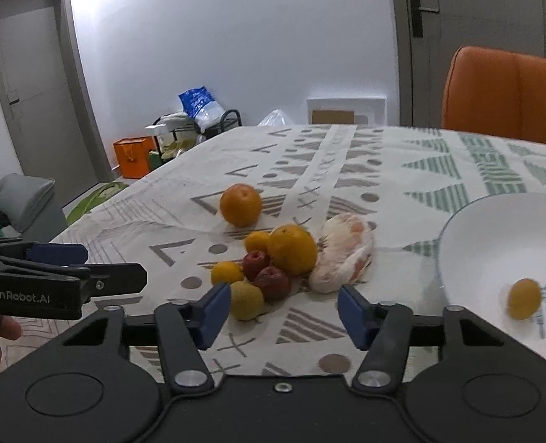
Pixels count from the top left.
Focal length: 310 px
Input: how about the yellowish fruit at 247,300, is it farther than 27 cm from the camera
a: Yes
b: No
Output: b
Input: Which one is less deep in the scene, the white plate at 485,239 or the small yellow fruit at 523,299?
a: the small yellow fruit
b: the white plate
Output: a
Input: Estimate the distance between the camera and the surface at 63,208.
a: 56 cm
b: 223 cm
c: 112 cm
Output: b
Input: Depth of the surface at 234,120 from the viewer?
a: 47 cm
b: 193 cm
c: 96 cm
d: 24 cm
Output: b
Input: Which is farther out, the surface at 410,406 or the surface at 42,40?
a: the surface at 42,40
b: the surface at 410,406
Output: a
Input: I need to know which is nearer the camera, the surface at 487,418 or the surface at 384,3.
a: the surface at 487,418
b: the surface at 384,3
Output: a
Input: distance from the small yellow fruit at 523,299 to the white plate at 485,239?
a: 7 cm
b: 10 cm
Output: a
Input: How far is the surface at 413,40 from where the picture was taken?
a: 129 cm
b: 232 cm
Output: a
